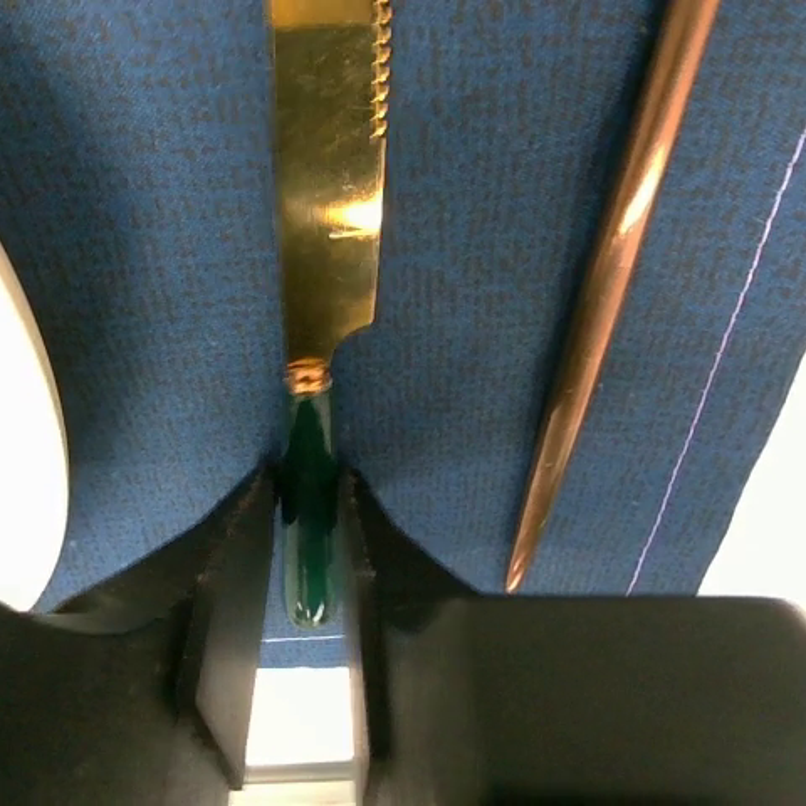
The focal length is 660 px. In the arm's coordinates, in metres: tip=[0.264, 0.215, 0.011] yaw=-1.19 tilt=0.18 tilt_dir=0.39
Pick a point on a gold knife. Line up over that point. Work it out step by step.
Gold knife: pixel (329, 185)
Spot straight below the gripper: (304, 482)
Gap right in the picture ~ 0.007 m
Gap up in the picture ~ 0.071 m
Picture right, in the arm's axes = (cos(yaw), sin(yaw)) = (cos(-1.19), sin(-1.19)) = (0.372, -0.928)
Picture up, in the arm's axes = (-sin(yaw), cos(yaw)) = (0.928, 0.372)
Move = gap right * picture right + gap up * picture up = 0.007 * (0.372, -0.928) + 0.071 * (0.928, 0.372) = (0.068, 0.020) m
Goal = tip + move = (0.264, 0.215) + (0.068, 0.020) = (0.332, 0.235) m
Distance to move = sqrt(0.068**2 + 0.020**2) = 0.071 m
Lined up before moving (within 0.02 m)? 0.071 >= 0.02, so no
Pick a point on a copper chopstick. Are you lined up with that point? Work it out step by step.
Copper chopstick: pixel (610, 303)
Spot straight below the gripper: (304, 482)
Gap right in the picture ~ 0.054 m
Gap up in the picture ~ 0.051 m
Picture right, in the arm's axes = (cos(yaw), sin(yaw)) = (cos(-1.19), sin(-1.19)) = (0.372, -0.928)
Picture up, in the arm's axes = (-sin(yaw), cos(yaw)) = (0.928, 0.372)
Move = gap right * picture right + gap up * picture up = 0.054 * (0.372, -0.928) + 0.051 * (0.928, 0.372) = (0.067, -0.031) m
Goal = tip + move = (0.264, 0.215) + (0.067, -0.031) = (0.331, 0.184) m
Distance to move = sqrt(0.067**2 + (-0.031)**2) = 0.074 m
Lined up (within 0.02 m)? 0.074 >= 0.02, so no
